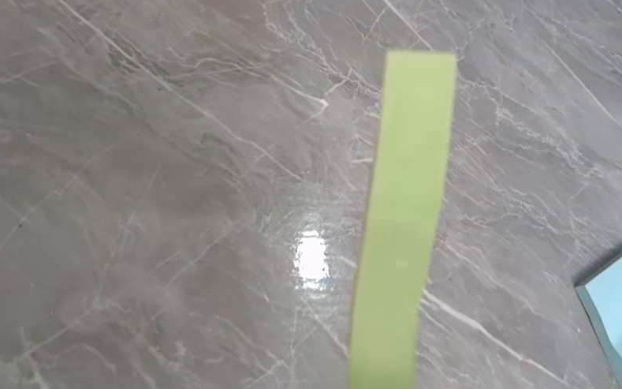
1. Am I right that point (618, 151) is closer to the camera than point (202, 23), or not?
no
2. From this vantage point, how far off is point (228, 349)? [mm] Tell me briefly.
Estimated at 213 millimetres.
3. At what distance from the camera does point (221, 151) appear? [mm] Tell me briefly.
Somewhere near 227 millimetres.
